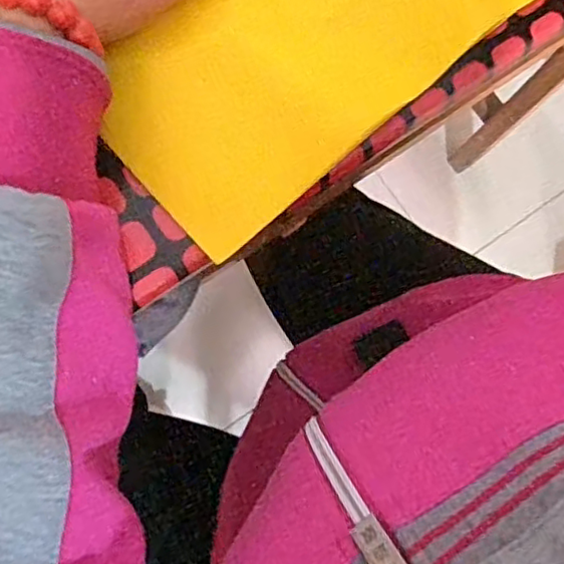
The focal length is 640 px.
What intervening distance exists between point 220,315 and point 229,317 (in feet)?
0.049

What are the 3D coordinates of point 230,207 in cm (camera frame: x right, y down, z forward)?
(-2.3, -3.5, 28.2)

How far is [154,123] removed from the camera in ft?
0.907

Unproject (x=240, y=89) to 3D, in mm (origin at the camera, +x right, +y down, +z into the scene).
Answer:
(-19, -89, 284)

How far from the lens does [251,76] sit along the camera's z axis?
28.5 cm

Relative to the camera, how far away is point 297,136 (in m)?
0.286

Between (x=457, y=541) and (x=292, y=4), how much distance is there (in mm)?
234

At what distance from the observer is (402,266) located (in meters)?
0.575

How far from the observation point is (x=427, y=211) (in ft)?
3.572

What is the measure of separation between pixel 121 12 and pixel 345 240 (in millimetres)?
359

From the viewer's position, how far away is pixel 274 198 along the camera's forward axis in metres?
0.286

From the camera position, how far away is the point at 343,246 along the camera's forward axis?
1.916 ft

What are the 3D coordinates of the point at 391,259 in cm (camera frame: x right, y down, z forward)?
(9.8, -2.4, 57.7)

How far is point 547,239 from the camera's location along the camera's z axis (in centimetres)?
113.3

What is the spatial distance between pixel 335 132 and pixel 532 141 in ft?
3.125

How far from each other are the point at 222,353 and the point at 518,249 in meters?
0.542

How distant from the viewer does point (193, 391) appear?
40.12 inches
